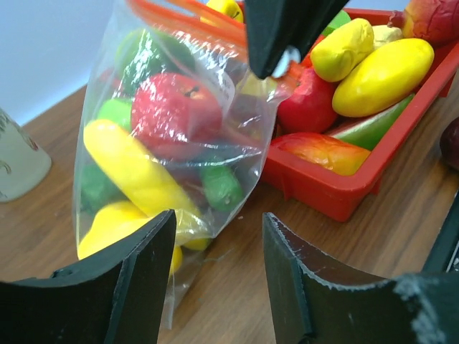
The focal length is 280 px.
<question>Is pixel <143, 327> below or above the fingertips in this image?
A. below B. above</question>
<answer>A</answer>
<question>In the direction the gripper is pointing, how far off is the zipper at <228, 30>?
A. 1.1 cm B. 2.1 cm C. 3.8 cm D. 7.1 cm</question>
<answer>D</answer>
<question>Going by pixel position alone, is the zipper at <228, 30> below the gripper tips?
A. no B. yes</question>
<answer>A</answer>
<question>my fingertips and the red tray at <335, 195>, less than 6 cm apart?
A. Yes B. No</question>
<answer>B</answer>
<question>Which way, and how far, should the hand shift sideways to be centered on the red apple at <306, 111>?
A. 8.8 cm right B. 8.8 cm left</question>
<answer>A</answer>
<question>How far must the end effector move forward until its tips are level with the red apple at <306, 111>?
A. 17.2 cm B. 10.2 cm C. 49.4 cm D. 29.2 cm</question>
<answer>A</answer>
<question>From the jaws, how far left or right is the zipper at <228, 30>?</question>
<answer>0.6 cm right</answer>
